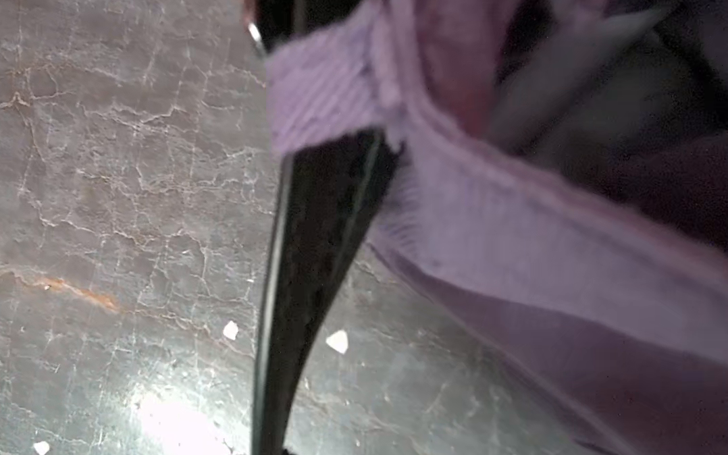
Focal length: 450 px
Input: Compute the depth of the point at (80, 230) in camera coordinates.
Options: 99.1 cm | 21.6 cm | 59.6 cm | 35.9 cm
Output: 21.6 cm
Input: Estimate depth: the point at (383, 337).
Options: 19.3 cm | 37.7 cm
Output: 19.3 cm
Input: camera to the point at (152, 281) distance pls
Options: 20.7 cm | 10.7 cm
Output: 20.7 cm
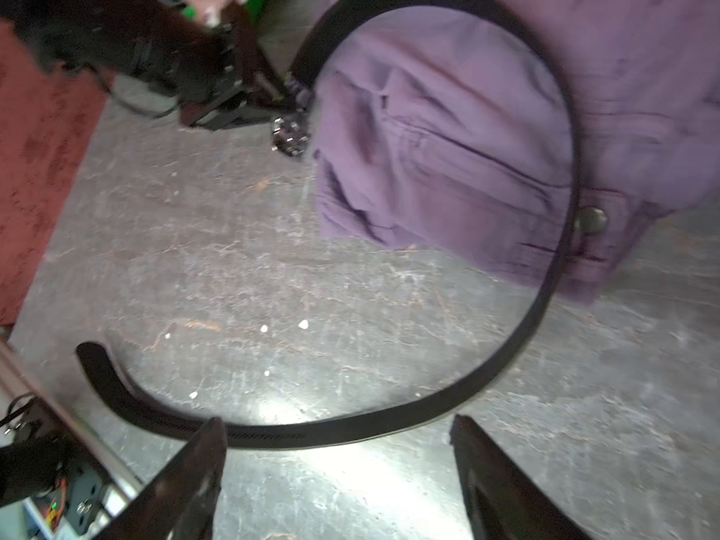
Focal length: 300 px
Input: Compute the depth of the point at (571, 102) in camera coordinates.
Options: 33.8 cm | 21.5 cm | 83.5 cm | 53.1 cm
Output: 21.5 cm
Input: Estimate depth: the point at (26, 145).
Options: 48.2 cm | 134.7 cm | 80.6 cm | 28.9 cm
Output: 48.2 cm
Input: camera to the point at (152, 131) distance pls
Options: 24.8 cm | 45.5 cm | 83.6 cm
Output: 45.5 cm
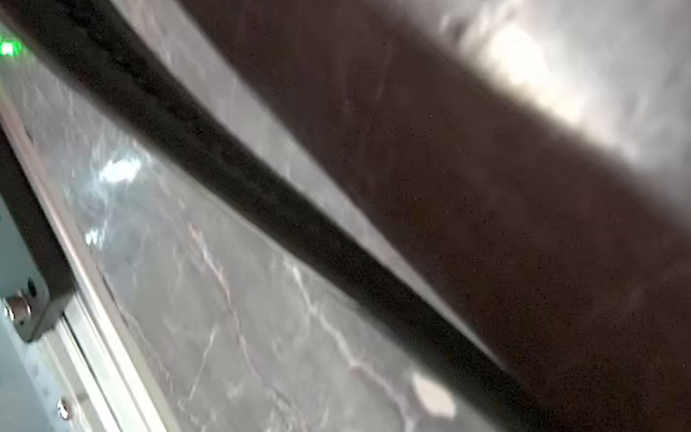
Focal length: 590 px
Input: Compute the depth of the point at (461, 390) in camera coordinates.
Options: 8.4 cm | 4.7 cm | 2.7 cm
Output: 8.4 cm
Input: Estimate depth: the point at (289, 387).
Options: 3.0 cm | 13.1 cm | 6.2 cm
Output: 13.1 cm
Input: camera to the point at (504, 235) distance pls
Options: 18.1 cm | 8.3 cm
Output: 8.3 cm
